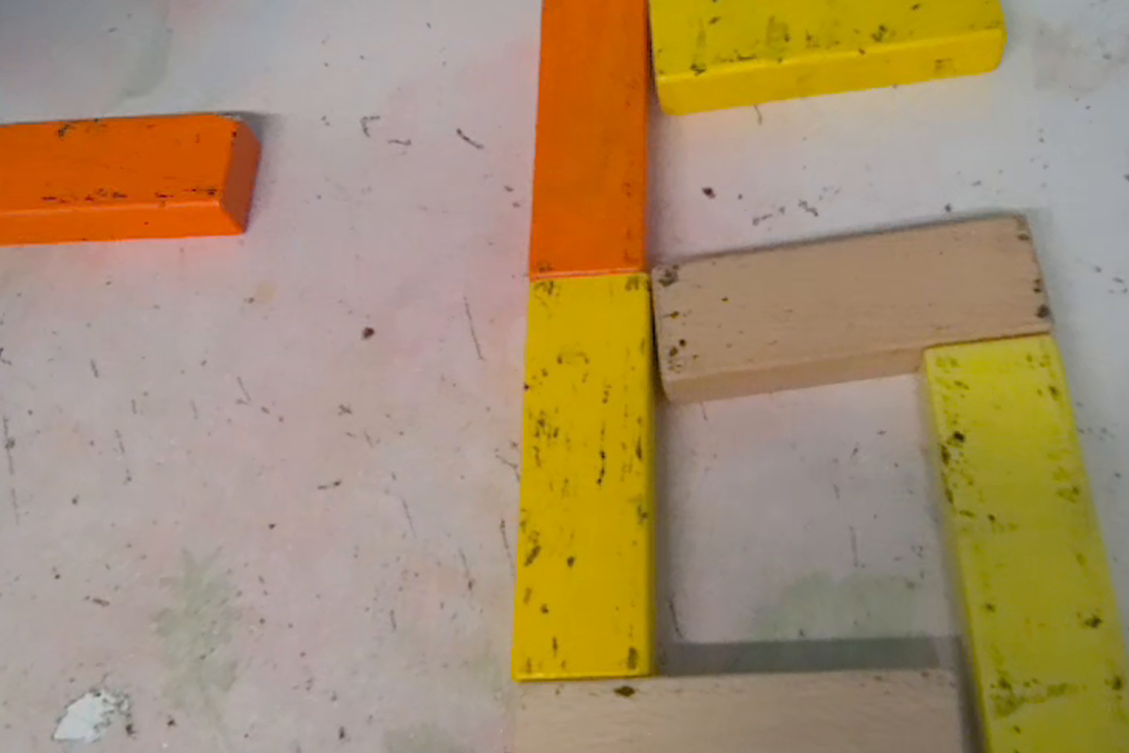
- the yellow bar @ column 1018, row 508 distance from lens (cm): 22.0
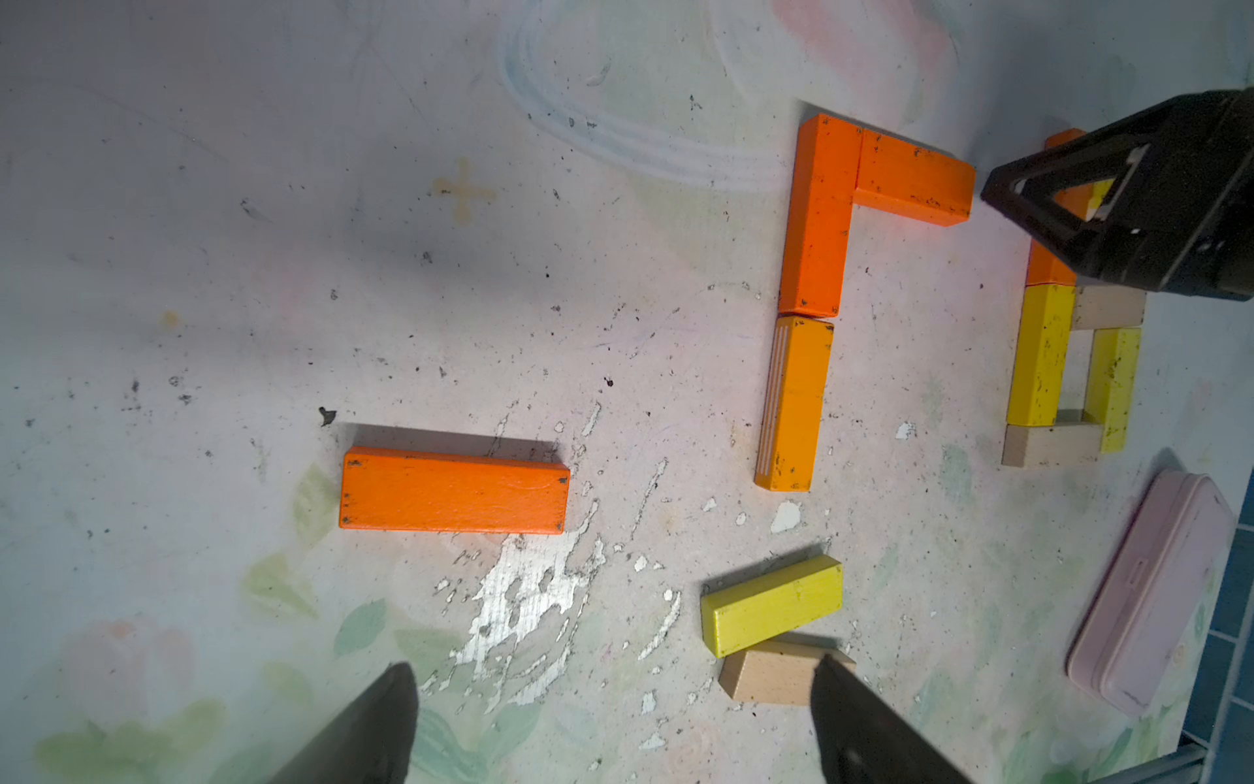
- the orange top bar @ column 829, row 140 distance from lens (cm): 21.8
